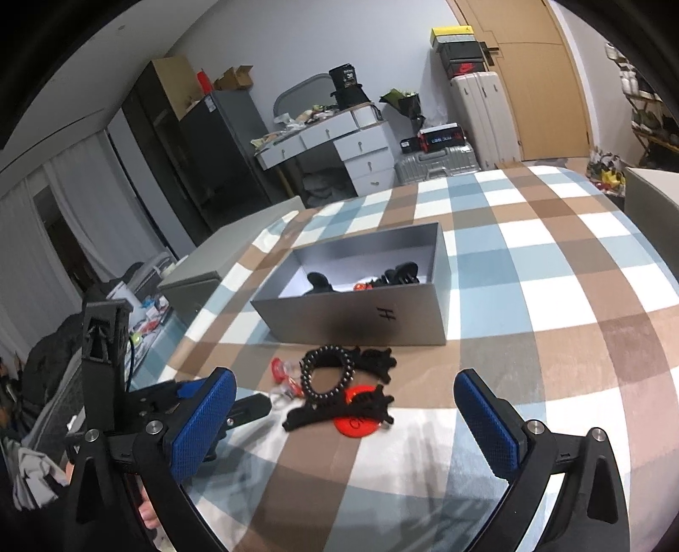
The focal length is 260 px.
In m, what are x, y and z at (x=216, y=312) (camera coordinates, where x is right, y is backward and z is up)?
(-0.232, -0.425, -0.033)

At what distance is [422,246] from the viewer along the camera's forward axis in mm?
255

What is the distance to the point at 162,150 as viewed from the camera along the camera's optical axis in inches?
73.15

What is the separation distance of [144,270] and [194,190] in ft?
3.60

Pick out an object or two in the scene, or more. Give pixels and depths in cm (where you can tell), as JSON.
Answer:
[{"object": "black bead bracelet", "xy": [329, 374]}, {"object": "red round disc", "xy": [357, 421], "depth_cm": 17.3}, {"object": "wooden door", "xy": [539, 77]}, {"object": "white drawer desk", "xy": [340, 145], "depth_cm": 153.9}]

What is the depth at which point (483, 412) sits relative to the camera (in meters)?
0.08

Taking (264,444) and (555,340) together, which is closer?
(555,340)

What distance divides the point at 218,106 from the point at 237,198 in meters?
0.84

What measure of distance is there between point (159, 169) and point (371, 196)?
2.72m

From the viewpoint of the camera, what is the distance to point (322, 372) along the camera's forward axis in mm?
232

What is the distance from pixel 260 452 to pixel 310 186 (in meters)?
2.04

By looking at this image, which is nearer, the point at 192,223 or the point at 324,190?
the point at 324,190

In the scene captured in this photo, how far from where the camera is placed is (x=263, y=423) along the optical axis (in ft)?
0.68

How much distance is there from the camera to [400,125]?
5.449ft

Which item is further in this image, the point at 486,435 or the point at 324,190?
the point at 324,190

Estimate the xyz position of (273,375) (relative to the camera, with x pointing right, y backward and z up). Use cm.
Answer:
(-6.8, -23.2, -7.6)

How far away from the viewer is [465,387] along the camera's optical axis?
93 millimetres

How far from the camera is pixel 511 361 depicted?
0.16 meters
